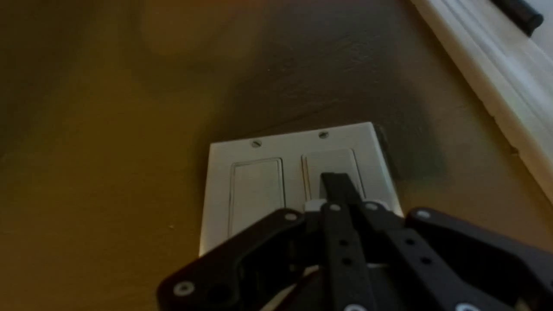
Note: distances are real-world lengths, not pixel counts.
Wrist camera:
Question: Distance between the point at (205, 82) and the point at (215, 274) please
Round it. Write numbers in words.
Answer: Nine inches

Question: Find the light switch and give the pixel.
Answer: (331, 160)

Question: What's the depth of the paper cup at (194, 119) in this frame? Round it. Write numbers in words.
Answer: Not in this picture

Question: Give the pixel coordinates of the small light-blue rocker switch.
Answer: No small light-blue rocker switch visible

